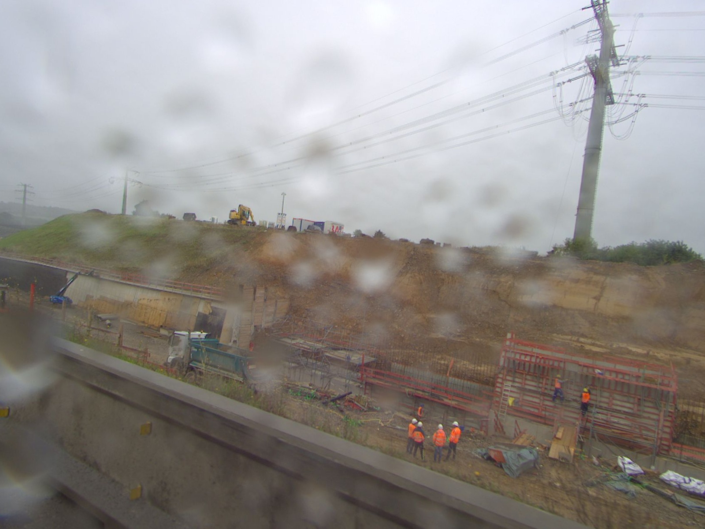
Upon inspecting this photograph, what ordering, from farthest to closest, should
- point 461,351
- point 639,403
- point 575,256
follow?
point 575,256 > point 461,351 > point 639,403

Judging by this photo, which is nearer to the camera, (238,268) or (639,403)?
(639,403)

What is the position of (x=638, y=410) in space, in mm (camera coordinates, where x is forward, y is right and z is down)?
(28045, 17790, 8773)

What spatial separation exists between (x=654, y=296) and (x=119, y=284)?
69.2m

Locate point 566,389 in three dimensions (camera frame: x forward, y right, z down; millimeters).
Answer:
(30029, 14406, 8154)

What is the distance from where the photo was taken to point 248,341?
5191 centimetres

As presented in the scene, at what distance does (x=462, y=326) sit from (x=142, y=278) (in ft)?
141

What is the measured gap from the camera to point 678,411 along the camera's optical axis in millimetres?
32727

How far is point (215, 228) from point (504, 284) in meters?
48.2

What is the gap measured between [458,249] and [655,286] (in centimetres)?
2414

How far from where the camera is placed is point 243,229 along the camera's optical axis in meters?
71.4

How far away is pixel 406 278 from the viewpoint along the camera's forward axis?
59043 mm

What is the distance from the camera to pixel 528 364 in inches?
1245

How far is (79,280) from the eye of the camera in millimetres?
71360

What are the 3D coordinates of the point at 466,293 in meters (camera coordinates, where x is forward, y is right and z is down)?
(57.34, 14.74, 3.70)

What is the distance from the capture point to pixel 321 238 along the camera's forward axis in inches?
2766

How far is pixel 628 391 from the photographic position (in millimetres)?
28497

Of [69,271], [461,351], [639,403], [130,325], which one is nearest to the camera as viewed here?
[639,403]

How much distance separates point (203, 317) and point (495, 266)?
38.7 metres

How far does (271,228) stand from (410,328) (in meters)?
33.7

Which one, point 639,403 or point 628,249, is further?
point 628,249

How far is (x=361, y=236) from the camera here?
70.2m

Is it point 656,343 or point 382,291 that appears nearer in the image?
point 656,343
